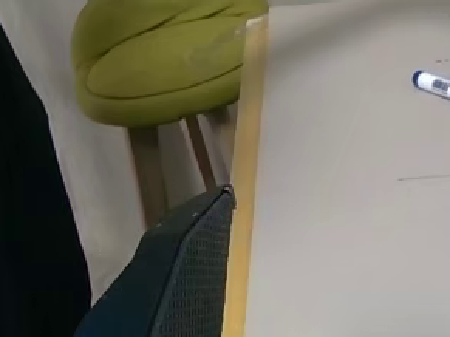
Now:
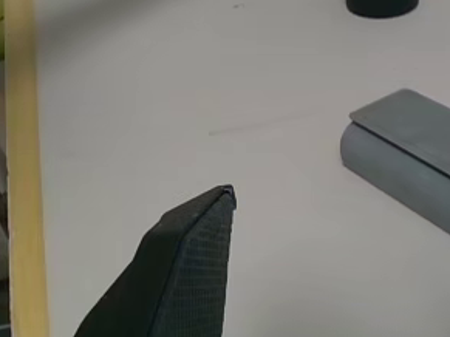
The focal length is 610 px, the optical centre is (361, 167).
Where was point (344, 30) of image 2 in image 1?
out of view
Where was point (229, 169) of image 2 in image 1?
[413, 217]
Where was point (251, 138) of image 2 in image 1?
[437, 189]
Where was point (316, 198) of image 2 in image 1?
out of view
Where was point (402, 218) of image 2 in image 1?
out of view
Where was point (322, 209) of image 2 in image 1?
out of view
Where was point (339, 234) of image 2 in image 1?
out of view
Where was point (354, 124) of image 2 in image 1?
out of view
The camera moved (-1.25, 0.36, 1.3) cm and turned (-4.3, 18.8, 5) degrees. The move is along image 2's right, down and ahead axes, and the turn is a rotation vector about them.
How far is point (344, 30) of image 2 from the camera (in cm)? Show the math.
Same point in image 1: out of view, so can't triangulate
Estimated depth ~ 48.5 cm
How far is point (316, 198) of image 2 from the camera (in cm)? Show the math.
Same point in image 1: out of view, so can't triangulate
Estimated depth ~ 32.2 cm
